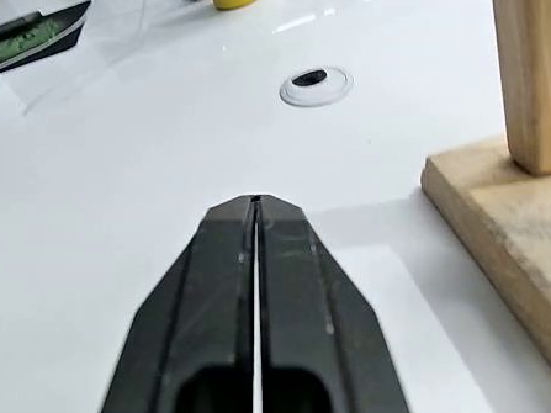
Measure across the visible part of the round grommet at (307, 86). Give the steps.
Real size: about 5.5 cm
Endpoints: (281, 86), (350, 86)
Size in the image = 350 - 281 = 69 px
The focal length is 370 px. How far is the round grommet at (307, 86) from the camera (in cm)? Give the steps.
Distance = focal length * real size / size in the image = 370 * 5.5 / 69 = 29.5 cm
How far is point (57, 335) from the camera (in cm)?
18.6
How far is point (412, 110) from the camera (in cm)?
24.4
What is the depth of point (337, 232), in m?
0.190
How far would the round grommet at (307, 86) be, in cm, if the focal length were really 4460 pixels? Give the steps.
Distance = focal length * real size / size in the image = 4460 * 5.5 / 69 = 355.5 cm
